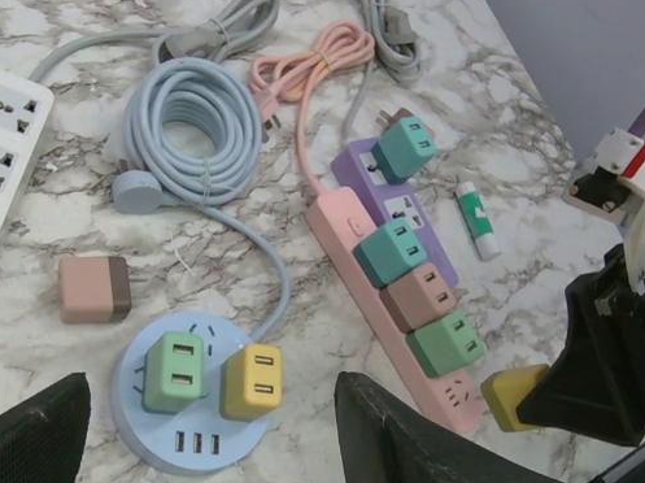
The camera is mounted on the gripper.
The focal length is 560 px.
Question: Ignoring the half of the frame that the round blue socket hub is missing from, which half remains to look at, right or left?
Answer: left

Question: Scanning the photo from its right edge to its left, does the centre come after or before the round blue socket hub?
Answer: before

